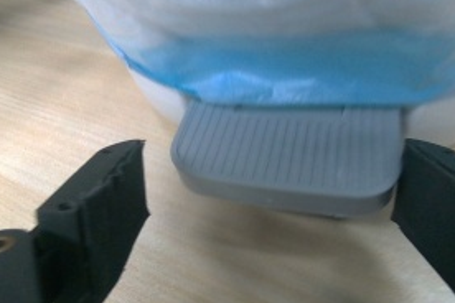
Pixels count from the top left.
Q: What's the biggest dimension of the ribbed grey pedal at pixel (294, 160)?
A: 58 mm
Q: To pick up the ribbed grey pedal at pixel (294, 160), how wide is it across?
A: 27 mm
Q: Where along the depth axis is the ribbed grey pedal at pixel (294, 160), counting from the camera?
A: 91 mm
